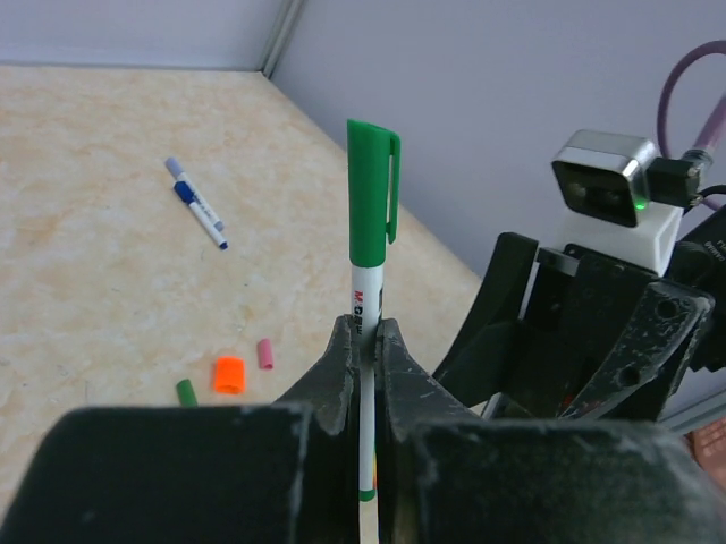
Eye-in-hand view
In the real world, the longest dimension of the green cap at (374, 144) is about 4.0 cm.
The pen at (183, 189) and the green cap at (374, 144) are 48.0 cm apart.
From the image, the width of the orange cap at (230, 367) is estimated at 2.6 cm.
